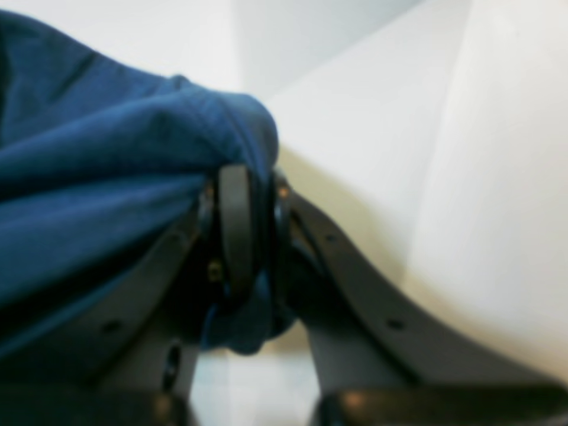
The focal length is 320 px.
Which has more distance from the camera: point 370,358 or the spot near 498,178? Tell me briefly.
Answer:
The spot near 498,178, by depth.
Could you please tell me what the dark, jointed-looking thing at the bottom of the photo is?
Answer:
The gripper's fingers.
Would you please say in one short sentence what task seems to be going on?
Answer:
The gripper seems to be picking up or folding a piece of blue fabric.
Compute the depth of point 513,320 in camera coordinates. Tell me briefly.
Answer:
It's 0.217 metres away.
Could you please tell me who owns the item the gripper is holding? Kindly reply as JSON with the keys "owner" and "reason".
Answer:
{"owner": null, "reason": "The photo doesn't show who owns it."}
